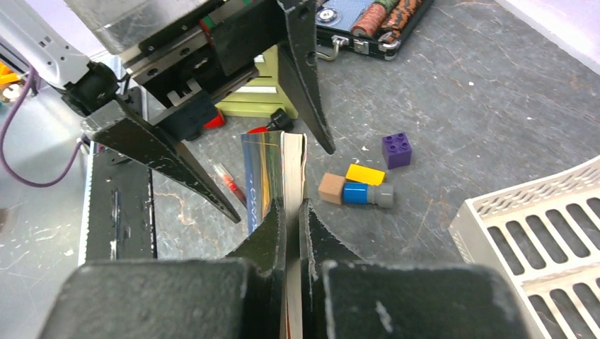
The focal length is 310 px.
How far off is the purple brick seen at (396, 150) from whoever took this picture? 0.408 m.
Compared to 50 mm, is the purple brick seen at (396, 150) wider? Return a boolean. False
